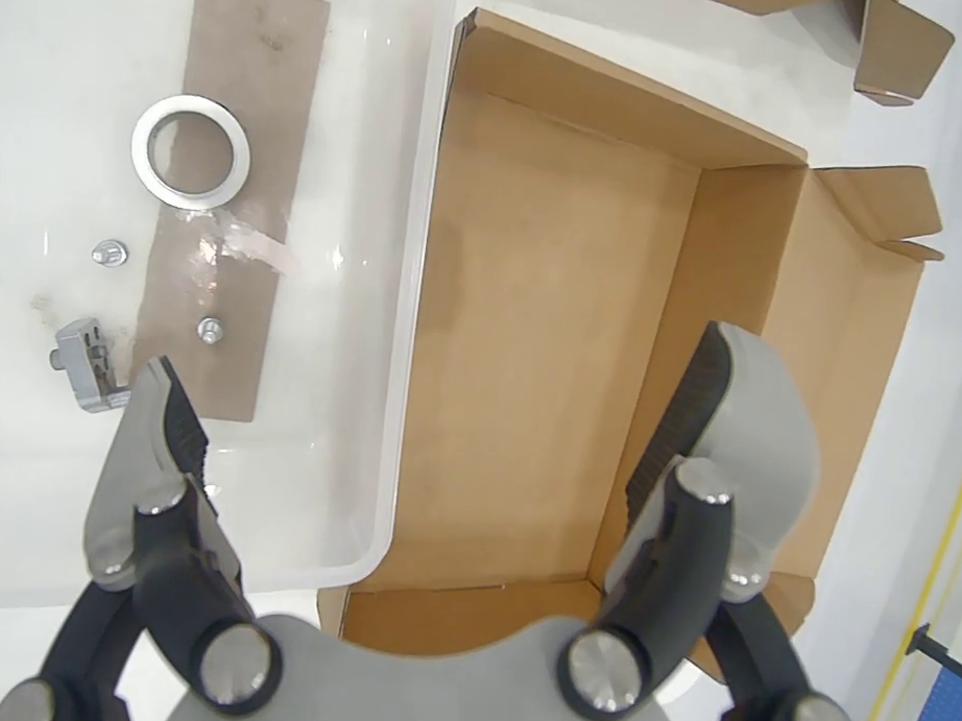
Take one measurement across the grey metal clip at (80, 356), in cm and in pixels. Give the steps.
Actual size ≈ 4.2 cm
Opposite edges: (66, 324), (105, 410)
Apparent size = √((105 - 66)² + (410 - 324)²) = 94 px
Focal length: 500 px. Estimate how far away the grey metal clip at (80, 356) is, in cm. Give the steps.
Depth = focal length · actual size / apparent size = 500 · 4.2 / 94 = 22.3 cm
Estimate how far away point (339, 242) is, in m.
0.267
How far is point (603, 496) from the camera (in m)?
0.363
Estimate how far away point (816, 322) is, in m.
0.338
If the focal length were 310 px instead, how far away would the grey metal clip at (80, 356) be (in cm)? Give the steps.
Depth = focal length · actual size / apparent size = 310 · 4.2 / 94 = 13.9 cm
